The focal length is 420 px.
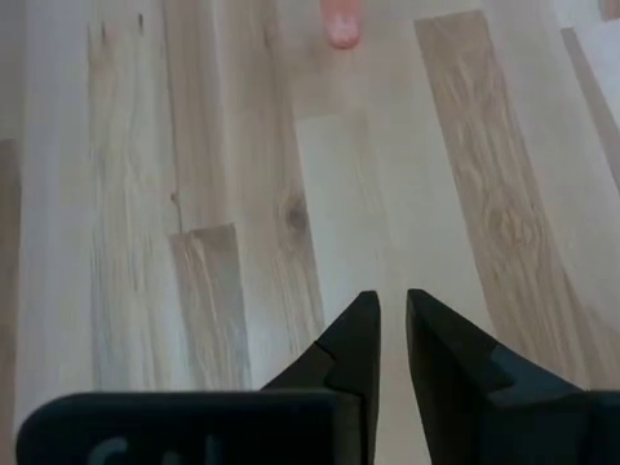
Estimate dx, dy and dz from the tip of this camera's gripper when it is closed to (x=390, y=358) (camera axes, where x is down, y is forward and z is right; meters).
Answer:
(0.047, 0.111, 0.022)

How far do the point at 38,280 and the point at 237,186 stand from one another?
0.422 feet

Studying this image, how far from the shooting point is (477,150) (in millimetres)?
241

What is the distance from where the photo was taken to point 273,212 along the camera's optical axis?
0.250 meters

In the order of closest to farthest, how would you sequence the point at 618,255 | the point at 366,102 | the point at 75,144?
the point at 618,255 < the point at 366,102 < the point at 75,144

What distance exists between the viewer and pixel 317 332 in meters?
0.228

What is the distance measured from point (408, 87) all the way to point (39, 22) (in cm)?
26.3

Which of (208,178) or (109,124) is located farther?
(109,124)

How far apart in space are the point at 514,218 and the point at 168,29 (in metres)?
0.259

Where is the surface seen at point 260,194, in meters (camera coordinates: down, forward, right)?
(-0.023, 0.255, -0.029)

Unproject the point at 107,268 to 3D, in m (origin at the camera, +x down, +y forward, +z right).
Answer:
(0.021, 0.257, -0.117)

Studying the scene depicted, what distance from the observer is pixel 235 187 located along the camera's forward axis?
0.846 ft

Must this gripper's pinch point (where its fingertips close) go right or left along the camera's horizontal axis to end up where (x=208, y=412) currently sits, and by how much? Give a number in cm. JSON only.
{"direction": "left", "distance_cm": 3.0}

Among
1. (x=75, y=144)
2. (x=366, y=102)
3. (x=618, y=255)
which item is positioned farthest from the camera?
(x=75, y=144)

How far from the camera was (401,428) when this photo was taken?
20.9cm

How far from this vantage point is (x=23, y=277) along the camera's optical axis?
26.3cm

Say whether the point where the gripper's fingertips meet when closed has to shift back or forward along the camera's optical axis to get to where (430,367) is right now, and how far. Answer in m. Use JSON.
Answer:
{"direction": "back", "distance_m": 0.028}

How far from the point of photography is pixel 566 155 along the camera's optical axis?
0.232 meters

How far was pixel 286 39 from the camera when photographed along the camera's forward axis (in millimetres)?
281

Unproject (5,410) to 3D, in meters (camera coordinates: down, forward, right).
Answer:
(0.097, 0.243, -0.165)

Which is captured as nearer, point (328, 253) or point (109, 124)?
point (328, 253)

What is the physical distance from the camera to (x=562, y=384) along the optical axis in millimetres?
57

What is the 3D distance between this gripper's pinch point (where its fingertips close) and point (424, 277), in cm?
12.7

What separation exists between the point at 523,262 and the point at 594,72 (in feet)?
0.434

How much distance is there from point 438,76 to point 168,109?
6.84 inches

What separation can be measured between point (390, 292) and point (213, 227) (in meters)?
0.110
